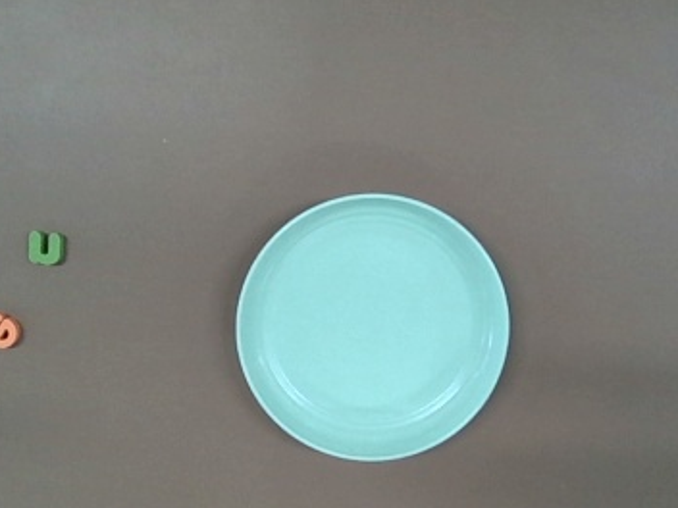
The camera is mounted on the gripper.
please estimate depth for the spot at pixel (x=432, y=224)
[mm] Just the number.
Answer: 537
Distance from the spot at pixel (x=522, y=95) to the spot at pixel (x=68, y=356) in mm? Just the number.
Answer: 392
Where along the depth axis is the spot at pixel (x=170, y=391), counting from the camera in mm? Just the number.
Answer: 573
